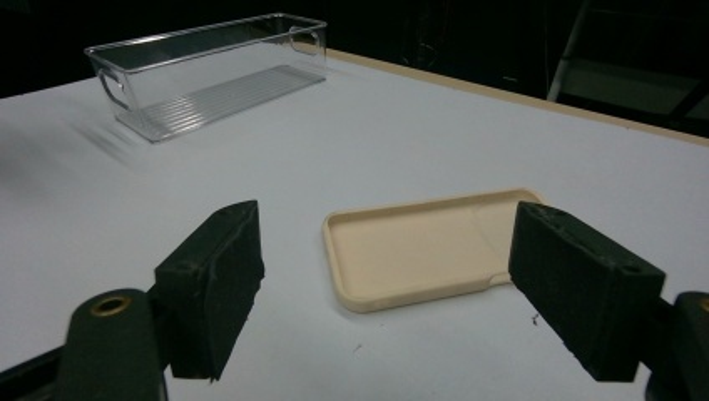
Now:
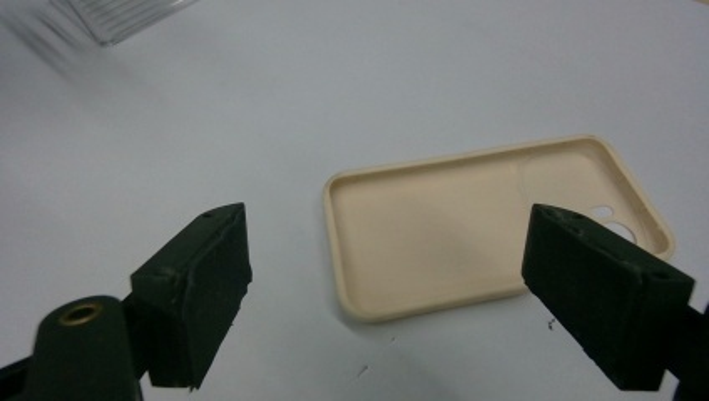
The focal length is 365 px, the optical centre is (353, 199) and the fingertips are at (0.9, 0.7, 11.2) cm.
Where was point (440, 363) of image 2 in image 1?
[424, 341]
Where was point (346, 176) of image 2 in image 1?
[340, 214]
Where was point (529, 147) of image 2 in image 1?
[478, 197]
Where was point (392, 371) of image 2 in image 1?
[382, 348]
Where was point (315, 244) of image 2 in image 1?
[316, 262]
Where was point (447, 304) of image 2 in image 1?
[425, 297]
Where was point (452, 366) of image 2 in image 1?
[434, 344]
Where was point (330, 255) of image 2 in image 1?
[329, 267]
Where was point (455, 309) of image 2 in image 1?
[433, 303]
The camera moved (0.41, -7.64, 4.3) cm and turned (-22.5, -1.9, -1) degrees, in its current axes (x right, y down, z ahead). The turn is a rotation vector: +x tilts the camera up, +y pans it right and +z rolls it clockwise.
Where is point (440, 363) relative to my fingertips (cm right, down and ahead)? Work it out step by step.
Same point in image 1: (424, 341)
Lens distortion: small
Corrected for the turn = (424, 341) rotated by (22.5, 1.9, 1) degrees = (430, 193)
Disparity in y = 193 - 363 = -170 px
Pixels from centre = 193 - 199 = -6 px
Depth = (focal length * move down - pixels from centre * move ahead) / disparity = (365 * (-7.64) - (-6) * 4.3) / (-170) = (-2788.6 - (-25.8)) / (-170) = -2762.8 / (-170) = 16.3 cm
Right of the camera = (x - centre x) * depth / focal length = (440 - 353) * 16.3 / 365 = 3.9 cm
Down from the camera = (y - centre y) * depth / focal length = (363 - 199) * 16.3 / 365 = 7.3 cm
From the fingertips = (right, down, depth) - fingertips = (3.9, 7.3, 16.3) - (0.9, 0.7, 11.2) = (3.0, 6.6, 5.1) cm
Between the fingers? no
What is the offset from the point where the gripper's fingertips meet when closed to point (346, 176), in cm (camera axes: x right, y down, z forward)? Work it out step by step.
Same point in image 1: (340, 214)
Lens distortion: small
Corrected for the turn = (340, 214) rotated by (22.5, 1.9, 1) degrees = (353, 65)
Disparity in y = 65 - 176 = -111 px
Pixels from centre = 65 - 199 = -134 px
Depth = (focal length * move down - pixels from centre * move ahead) / disparity = (365 * (-7.64) - (-134) * 4.3) / (-111) = (-2788.6 - (-576.2)) / (-111) = -2212.4 / (-111) = 19.9 cm
Right of the camera = (x - centre x) * depth / focal length = (346 - 353) * 19.9 / 365 = -0.4 cm
Down from the camera = (y - centre y) * depth / focal length = (176 - 199) * 19.9 / 365 = -1.3 cm
From the fingertips = (right, down, depth) - fingertips = (-0.4, -1.3, 19.9) - (0.9, 0.7, 11.2) = (-1.3, -2.0, 8.7) cm
Between the fingers? no
